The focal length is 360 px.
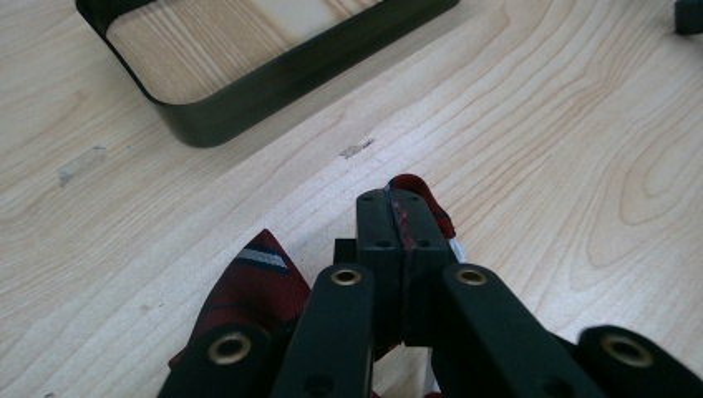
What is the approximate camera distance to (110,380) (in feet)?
0.413

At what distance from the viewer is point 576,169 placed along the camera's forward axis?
17.4cm

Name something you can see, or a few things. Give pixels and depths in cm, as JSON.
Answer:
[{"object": "dark red striped necktie", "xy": [249, 291], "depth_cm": 11.6}]

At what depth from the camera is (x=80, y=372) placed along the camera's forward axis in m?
0.126

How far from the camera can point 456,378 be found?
0.067m

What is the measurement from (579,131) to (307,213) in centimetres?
14.5

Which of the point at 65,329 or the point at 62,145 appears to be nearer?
the point at 65,329

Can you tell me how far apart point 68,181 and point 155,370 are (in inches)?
3.66

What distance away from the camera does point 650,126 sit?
7.43 inches

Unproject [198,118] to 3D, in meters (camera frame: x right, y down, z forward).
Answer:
(-0.064, -0.033, 0.149)

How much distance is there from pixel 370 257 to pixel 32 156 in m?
0.172

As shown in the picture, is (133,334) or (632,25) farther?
(632,25)

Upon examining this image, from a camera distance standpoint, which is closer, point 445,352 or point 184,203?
point 445,352

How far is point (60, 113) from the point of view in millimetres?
173

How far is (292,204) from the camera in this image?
0.159 meters

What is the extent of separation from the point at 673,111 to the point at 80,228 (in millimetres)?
298

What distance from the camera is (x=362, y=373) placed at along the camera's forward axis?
50 mm

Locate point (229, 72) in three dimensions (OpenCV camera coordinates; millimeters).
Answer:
(-60, -63, 177)
